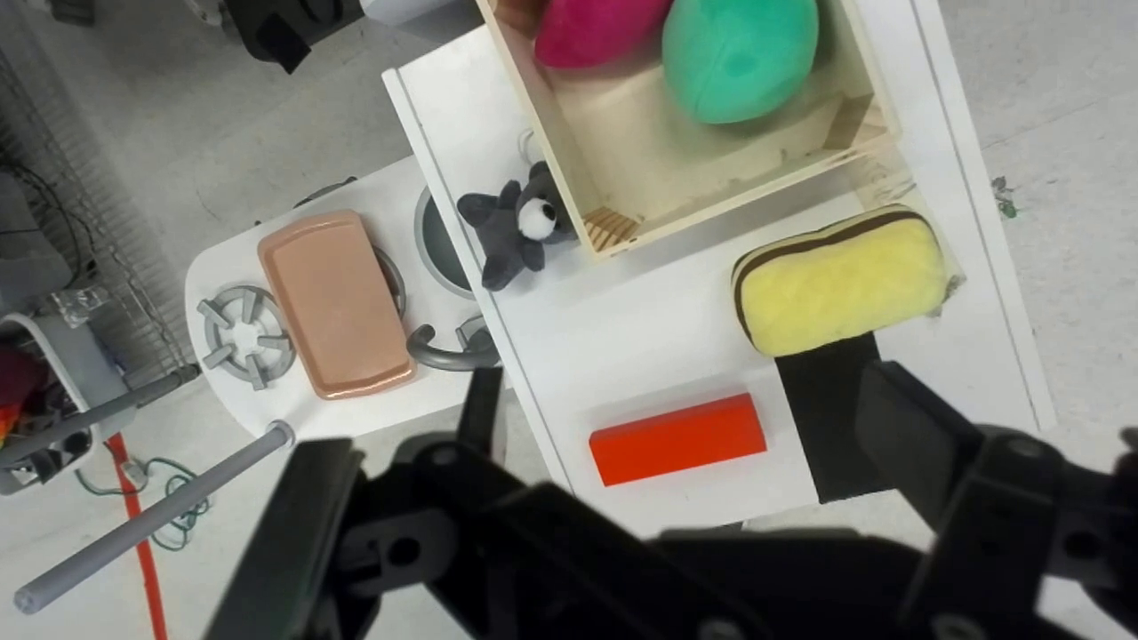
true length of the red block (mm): 91
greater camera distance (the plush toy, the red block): red block
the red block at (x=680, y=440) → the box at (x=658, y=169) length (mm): 144
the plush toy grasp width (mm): 51
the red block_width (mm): 32
